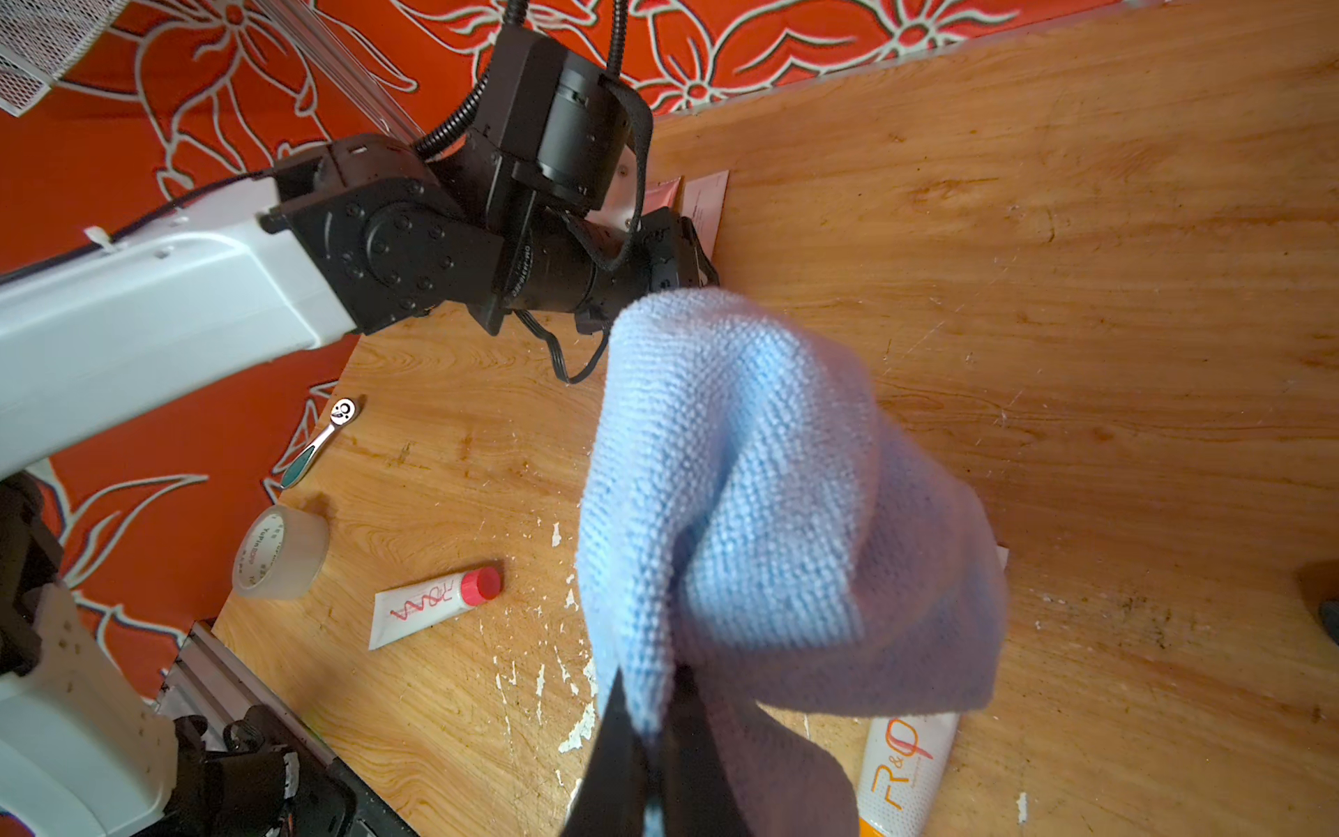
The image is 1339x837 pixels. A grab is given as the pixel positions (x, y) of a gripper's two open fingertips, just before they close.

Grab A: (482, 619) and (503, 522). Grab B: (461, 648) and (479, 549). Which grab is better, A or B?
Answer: B

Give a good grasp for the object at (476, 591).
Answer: [[451, 648], [464, 554]]

